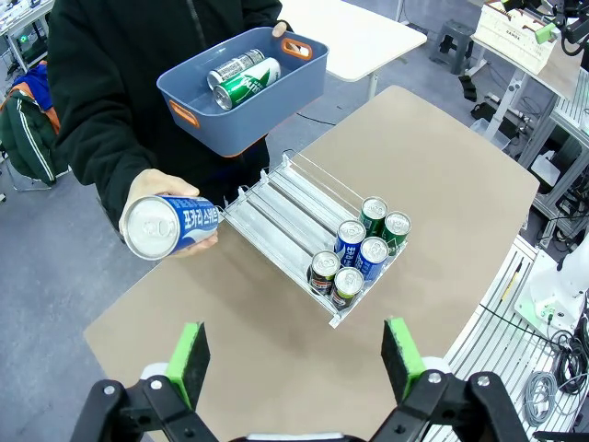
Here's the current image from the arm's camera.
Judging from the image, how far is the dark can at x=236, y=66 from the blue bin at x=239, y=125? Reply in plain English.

The 3D distance between the dark can at x=236, y=66 and the blue bin at x=239, y=125 comes to 0.15 metres.

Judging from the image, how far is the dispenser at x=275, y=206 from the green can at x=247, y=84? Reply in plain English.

The 3D distance between the dispenser at x=275, y=206 and the green can at x=247, y=84 comes to 0.31 metres.

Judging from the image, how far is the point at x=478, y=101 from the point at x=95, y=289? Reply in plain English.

The 3D distance between the point at x=478, y=101 and the point at x=95, y=289 comes to 3.11 metres.

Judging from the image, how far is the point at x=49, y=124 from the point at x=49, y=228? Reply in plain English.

The 3D distance between the point at x=49, y=124 and the point at x=49, y=228 comes to 0.69 metres.

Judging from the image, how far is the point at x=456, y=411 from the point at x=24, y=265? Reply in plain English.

The 3D distance between the point at x=456, y=411 and the point at x=24, y=265 comes to 2.42 metres.

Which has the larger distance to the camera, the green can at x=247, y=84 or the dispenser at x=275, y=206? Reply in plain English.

Of the green can at x=247, y=84 and the dispenser at x=275, y=206, the more distant from the viewpoint is the dispenser.

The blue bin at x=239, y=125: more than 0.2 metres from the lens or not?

Yes

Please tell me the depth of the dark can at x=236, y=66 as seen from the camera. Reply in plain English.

The dark can at x=236, y=66 has a depth from the camera of 0.57 metres.

